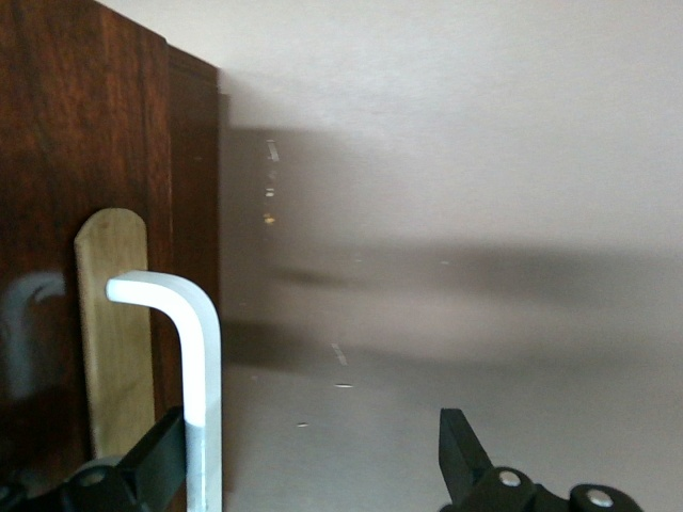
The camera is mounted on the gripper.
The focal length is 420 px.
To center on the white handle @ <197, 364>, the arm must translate left.
